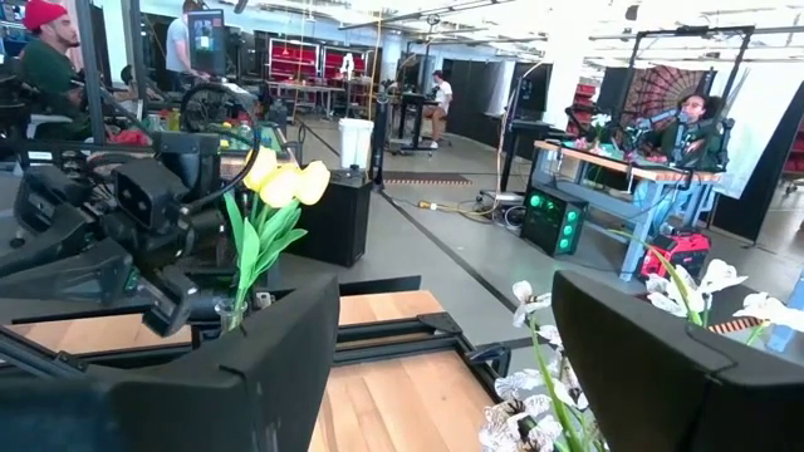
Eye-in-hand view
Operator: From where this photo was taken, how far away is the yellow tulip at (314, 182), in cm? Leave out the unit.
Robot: 43.6
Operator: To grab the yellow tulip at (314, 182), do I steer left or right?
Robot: left
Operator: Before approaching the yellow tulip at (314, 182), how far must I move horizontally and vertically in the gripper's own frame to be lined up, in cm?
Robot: left by 10.3 and down by 5.6
